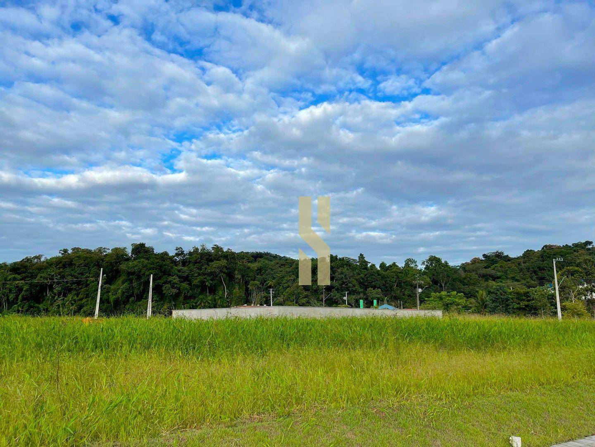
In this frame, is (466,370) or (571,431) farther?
(466,370)

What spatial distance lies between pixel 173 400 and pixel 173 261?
5368 cm

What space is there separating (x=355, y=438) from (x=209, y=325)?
6.43 meters

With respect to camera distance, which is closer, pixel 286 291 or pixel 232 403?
pixel 232 403

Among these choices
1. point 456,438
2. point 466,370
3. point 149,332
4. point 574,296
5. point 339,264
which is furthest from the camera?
point 339,264

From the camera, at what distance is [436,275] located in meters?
67.5

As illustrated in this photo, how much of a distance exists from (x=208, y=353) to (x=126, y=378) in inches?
102

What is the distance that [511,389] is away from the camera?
6.38 meters

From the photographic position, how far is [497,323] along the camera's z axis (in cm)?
1364

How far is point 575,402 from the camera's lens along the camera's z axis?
19.2ft

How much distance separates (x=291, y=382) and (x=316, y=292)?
5194 centimetres

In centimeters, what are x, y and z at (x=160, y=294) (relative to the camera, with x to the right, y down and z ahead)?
(-1867, 957, 5153)

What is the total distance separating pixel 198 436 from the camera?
3955mm

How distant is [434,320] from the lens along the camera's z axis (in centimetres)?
1356

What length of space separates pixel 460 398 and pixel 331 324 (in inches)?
250

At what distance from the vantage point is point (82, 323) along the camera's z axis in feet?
32.4

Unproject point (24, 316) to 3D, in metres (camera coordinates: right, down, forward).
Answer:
(-8.29, 2.83, 11.50)

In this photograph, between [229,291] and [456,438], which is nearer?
[456,438]

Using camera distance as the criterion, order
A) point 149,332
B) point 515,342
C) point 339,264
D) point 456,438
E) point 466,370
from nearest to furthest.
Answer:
point 456,438 < point 466,370 < point 149,332 < point 515,342 < point 339,264

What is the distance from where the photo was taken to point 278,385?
542cm

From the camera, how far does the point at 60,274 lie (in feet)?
172

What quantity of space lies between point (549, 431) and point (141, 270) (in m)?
50.8

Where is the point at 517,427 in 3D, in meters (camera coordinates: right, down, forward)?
(2.69, 2.49, 4.63)
